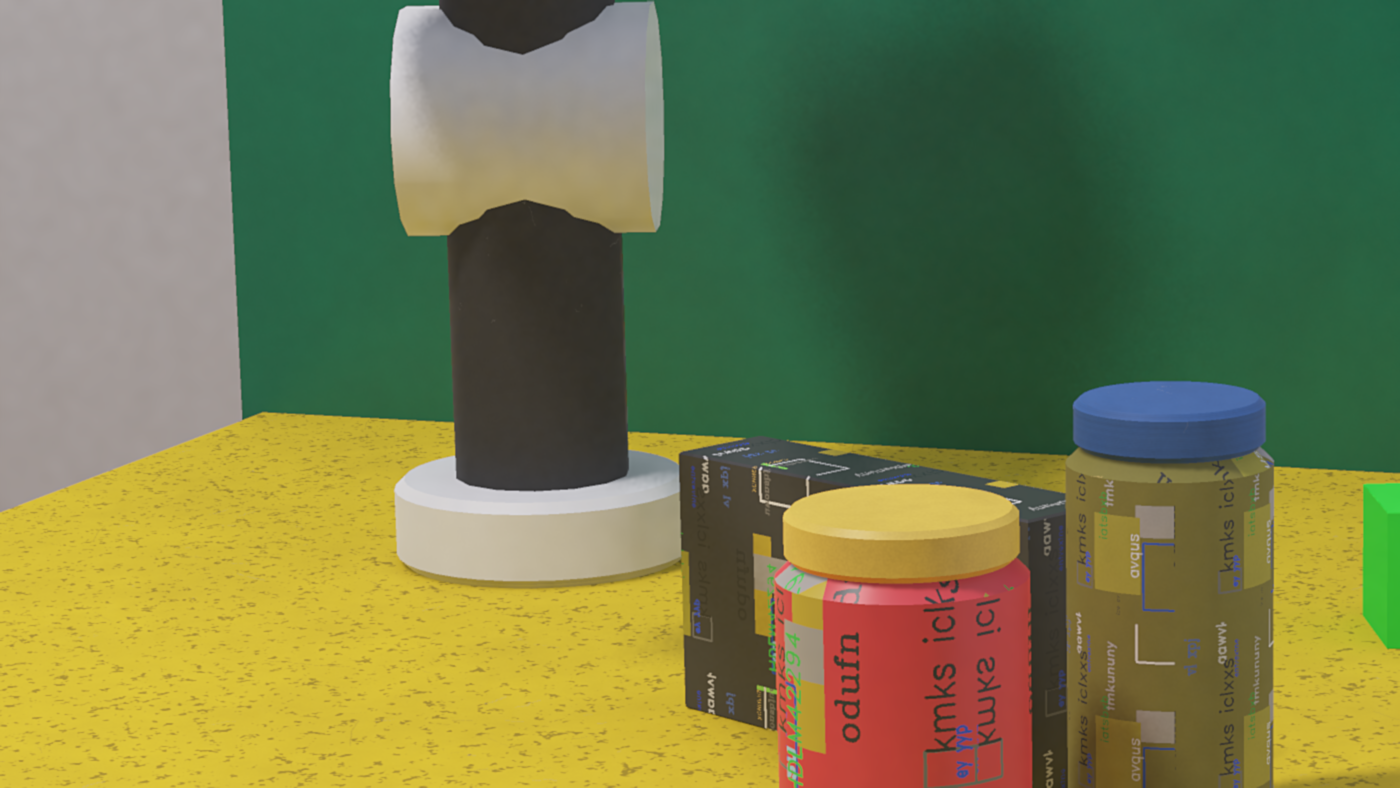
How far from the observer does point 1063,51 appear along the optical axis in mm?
1737

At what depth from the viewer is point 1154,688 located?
115.4cm

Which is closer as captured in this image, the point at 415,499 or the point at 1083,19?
the point at 415,499

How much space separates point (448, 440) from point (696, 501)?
52.6cm

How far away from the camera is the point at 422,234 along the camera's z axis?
156.1cm

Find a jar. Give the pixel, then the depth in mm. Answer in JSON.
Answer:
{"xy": [1170, 588], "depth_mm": 1148}

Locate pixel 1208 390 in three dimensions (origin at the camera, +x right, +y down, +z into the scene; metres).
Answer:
(0.156, -0.001, 1.179)

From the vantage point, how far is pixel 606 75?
4.968 ft

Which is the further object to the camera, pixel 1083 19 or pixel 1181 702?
pixel 1083 19

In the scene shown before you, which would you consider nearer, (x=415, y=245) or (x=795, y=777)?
(x=795, y=777)

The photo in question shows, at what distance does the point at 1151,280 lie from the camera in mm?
1741

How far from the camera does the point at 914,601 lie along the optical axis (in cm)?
108.0

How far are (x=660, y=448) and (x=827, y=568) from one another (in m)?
0.726

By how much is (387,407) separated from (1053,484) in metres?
0.368

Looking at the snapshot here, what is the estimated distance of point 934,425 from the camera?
1.793 meters

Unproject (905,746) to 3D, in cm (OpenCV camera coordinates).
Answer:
(5.8, 10.0, 108.7)

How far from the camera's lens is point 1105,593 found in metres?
1.157

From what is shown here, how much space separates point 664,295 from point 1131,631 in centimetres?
70.5
